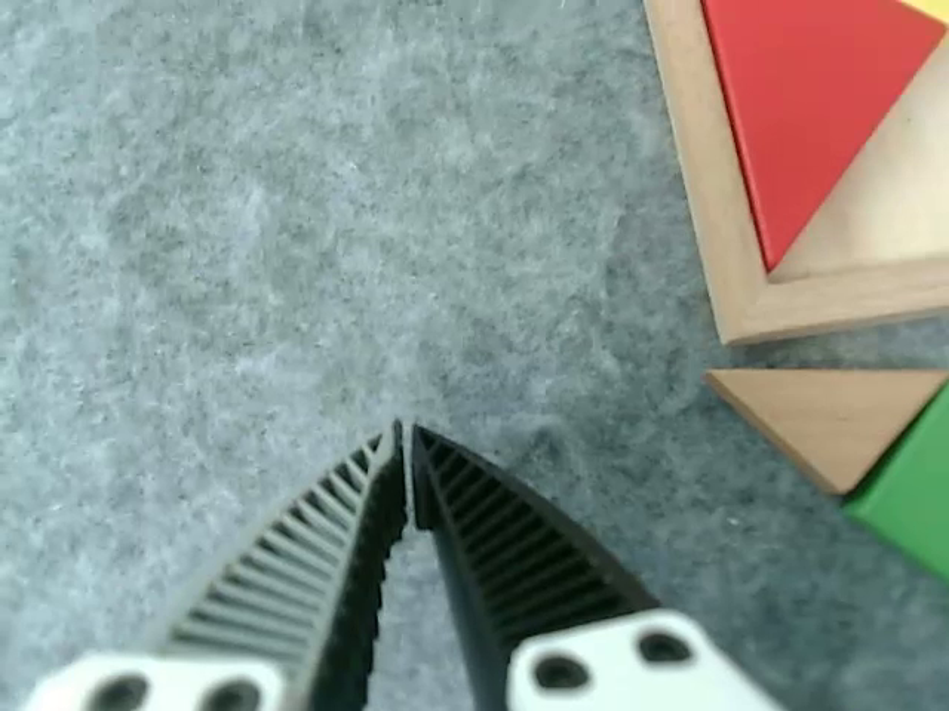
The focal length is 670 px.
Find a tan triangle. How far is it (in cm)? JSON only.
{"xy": [835, 421], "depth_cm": 12.8}
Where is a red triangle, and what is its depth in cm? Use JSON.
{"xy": [816, 70], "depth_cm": 13.6}
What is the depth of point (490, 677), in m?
0.082
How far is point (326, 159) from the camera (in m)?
0.157
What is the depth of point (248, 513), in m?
0.151
